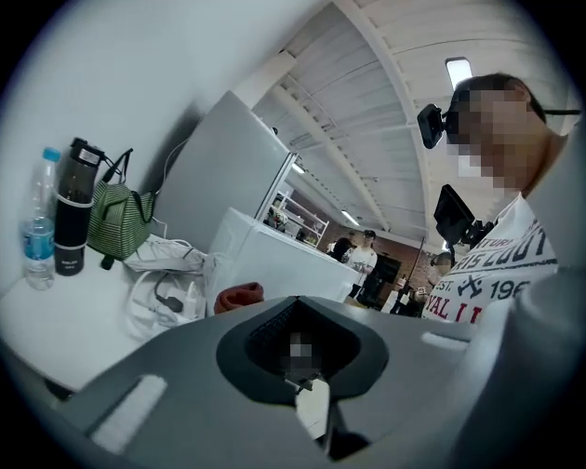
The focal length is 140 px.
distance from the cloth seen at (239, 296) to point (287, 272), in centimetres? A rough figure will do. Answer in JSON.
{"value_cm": 13}
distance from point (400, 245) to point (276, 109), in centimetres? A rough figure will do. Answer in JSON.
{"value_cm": 485}
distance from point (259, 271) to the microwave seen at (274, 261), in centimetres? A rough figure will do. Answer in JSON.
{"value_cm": 4}
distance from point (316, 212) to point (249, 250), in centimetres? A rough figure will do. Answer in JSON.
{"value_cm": 464}
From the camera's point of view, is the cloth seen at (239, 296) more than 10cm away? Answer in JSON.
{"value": true}
